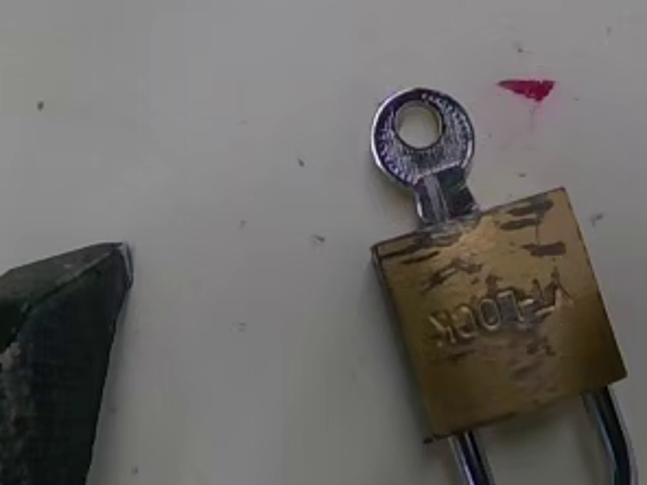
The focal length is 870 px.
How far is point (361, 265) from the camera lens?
0.108 meters

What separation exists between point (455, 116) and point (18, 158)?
0.056 metres

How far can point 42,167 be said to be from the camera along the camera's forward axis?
11.0cm

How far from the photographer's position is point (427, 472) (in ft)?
0.348

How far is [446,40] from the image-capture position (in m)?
0.110

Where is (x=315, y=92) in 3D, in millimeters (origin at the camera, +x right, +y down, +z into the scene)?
(-1, -19, 110)

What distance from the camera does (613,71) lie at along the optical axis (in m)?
0.110

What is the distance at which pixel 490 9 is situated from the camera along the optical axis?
0.111 m

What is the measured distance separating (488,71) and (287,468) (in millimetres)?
56

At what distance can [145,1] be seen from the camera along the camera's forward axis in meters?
0.111

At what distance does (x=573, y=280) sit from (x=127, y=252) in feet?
0.176

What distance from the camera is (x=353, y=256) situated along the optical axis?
0.355ft

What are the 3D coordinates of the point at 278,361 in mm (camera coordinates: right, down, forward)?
(-5, 14, 107)

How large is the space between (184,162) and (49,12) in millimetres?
27

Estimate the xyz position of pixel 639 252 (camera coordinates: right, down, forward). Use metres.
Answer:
(0.040, 0.001, 0.108)

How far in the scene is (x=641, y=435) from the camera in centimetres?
10.6

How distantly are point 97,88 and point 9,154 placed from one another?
14mm
